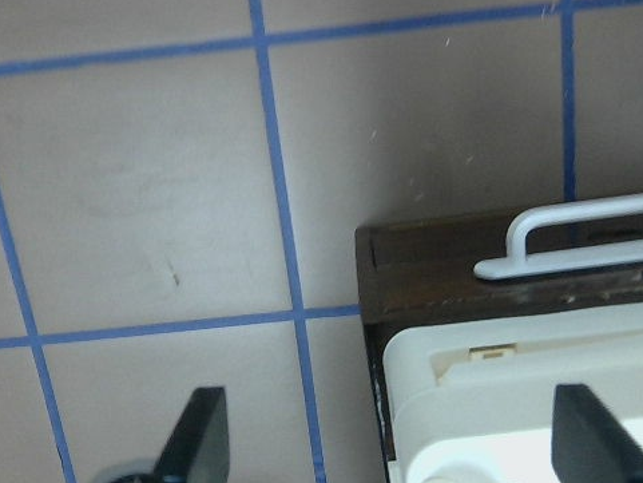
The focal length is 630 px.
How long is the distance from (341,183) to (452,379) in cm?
27.3

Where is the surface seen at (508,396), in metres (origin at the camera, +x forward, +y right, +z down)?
(0.256, 0.078, 0.064)

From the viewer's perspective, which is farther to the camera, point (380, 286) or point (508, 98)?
point (508, 98)

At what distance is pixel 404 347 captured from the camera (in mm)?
311

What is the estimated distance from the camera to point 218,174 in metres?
0.523

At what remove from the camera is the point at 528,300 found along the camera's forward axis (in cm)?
32.4

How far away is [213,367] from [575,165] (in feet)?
1.178

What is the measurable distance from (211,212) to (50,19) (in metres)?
0.193

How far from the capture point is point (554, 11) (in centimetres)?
47.9

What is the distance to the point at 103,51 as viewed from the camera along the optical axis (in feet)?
1.646

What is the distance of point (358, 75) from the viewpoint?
0.497 m

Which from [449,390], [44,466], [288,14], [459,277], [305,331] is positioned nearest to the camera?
[449,390]

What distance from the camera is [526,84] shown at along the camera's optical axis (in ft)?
1.620

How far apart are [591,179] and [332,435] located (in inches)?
12.72

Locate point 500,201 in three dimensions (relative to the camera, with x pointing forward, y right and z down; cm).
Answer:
(51.8, 15.0, -3.4)

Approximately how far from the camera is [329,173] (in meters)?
0.518

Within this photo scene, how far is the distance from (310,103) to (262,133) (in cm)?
4.6

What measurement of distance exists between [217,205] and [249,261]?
0.055m

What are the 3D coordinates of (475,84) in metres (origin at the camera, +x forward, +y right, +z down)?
(0.496, 0.123, -0.125)

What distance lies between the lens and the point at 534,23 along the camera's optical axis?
482 millimetres

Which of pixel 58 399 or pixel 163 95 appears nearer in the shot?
pixel 163 95

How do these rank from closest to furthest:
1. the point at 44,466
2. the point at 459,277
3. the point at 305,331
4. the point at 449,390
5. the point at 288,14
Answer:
the point at 449,390 < the point at 459,277 < the point at 288,14 < the point at 305,331 < the point at 44,466

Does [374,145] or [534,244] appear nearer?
[534,244]
